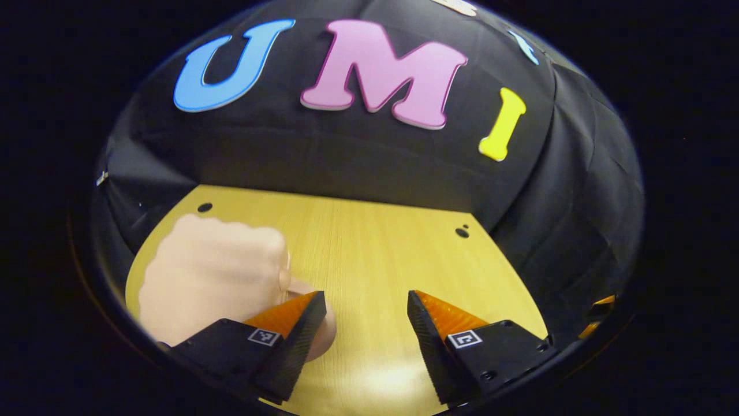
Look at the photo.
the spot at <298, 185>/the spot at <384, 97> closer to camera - the spot at <384, 97>
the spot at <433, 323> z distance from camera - 8 centimetres
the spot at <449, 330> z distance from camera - 7 centimetres
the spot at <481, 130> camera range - 45 centimetres
